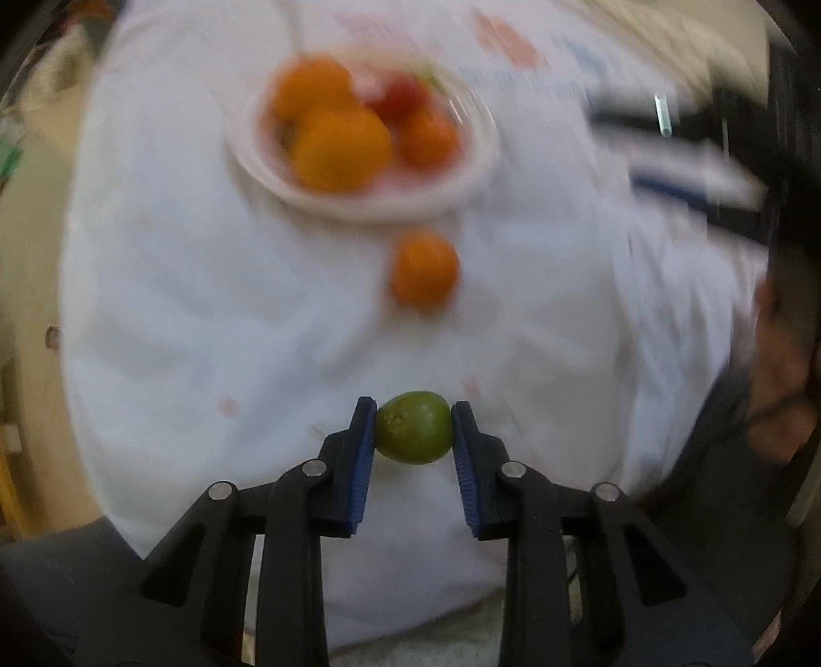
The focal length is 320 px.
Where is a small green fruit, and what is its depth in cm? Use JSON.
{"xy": [414, 427], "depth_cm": 10.9}
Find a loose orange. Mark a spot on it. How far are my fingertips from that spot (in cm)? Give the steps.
Where the fingertips would meet: at (412, 411), depth ≈ 13.1 cm
Loose orange: at (425, 270), depth ≈ 16.0 cm
Forward = object depth - fingertip depth = 16.0 - 13.1 = 2.9 cm
Right of the fingertips ≈ 0.7 cm
Down from the fingertips ≈ -6.5 cm
Straight-line distance = sqrt(forward^2 + right^2 + down^2) = sqrt(2.9^2 + 0.7^2 + (-6.5)^2) = 7.2 cm
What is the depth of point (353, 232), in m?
0.183
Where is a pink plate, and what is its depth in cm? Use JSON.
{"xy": [359, 212], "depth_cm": 16.7}
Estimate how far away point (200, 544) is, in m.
0.048
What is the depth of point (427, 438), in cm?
10.8
